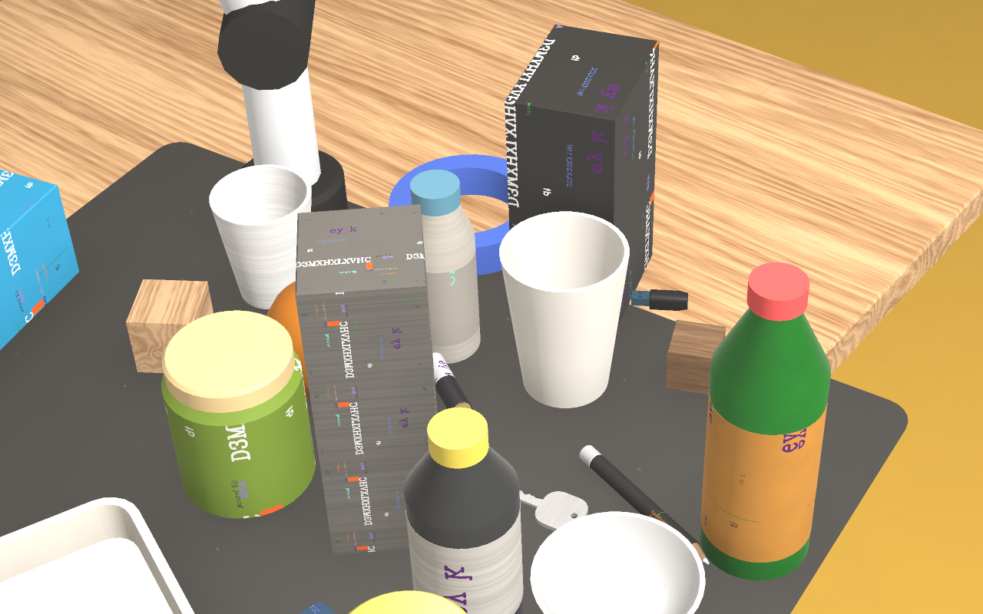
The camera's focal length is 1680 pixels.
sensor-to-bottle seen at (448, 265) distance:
102 cm.
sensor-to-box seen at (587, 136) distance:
99 cm.
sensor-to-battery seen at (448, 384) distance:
104 cm.
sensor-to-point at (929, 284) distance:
209 cm.
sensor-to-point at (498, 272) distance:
114 cm.
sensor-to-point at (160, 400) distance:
106 cm.
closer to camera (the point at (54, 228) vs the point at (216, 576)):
The point at (216, 576).
